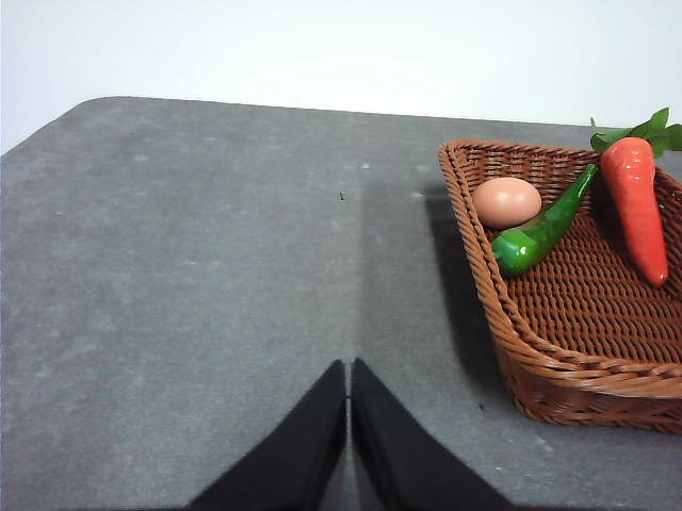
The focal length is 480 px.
The camera depth at the spot at (547, 325) is 0.321 m.
The segment joining the spot at (541, 405) and the carrot seen at (637, 208) has a length of 0.220 m.
The actual distance between the spot at (396, 490) and the spot at (58, 419) is close to 0.241 m.
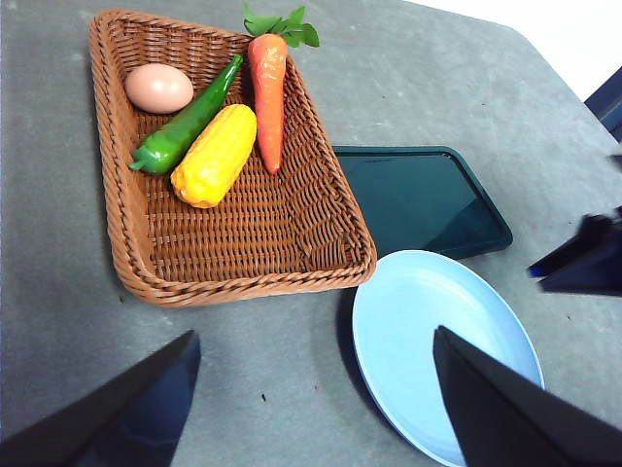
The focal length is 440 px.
The camera depth at the green pepper seen at (186, 125) is 0.389 m.
The segment joining the spot at (229, 401) and the green pepper seen at (186, 125) has a length of 0.233 m.
The actual distance between the wicker basket seen at (293, 248) and the spot at (580, 35) is close to 1.050 m.
